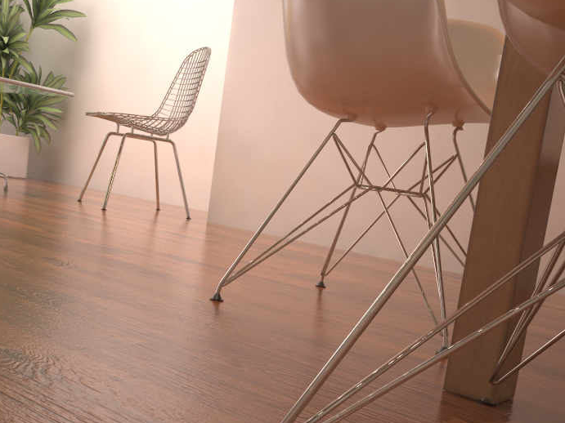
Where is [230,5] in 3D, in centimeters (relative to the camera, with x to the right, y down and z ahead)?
(-32, -129, 473)

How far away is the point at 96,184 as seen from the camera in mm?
5534

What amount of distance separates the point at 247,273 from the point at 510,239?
108 centimetres

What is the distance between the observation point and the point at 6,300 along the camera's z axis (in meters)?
1.19

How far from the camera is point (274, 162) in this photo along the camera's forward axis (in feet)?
11.4

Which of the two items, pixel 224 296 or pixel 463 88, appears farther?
pixel 224 296

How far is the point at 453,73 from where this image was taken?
1236 mm

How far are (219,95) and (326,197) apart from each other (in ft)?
5.68

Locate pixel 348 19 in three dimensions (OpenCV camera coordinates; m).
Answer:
(0.12, -0.34, 1.34)

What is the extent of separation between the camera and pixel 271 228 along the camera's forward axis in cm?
347

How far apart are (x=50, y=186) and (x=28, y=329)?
4219 mm

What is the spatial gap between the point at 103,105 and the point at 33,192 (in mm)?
1531

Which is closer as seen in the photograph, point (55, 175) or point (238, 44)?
point (238, 44)

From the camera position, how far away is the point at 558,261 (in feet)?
8.48

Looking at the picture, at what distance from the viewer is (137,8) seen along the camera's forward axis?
17.4ft

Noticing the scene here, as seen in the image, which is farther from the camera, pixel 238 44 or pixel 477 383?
pixel 238 44

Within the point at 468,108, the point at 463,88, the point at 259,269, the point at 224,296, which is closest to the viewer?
the point at 463,88

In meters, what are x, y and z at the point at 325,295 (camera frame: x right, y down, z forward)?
(0.11, 0.20, 1.74)

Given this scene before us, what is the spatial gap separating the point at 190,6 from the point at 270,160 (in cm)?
191

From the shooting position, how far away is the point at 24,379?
792 millimetres

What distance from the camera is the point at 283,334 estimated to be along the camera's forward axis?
1.22 meters

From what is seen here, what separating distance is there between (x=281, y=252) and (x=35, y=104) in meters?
3.60

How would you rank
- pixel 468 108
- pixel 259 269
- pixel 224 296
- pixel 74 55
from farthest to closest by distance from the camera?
pixel 74 55 → pixel 259 269 → pixel 224 296 → pixel 468 108
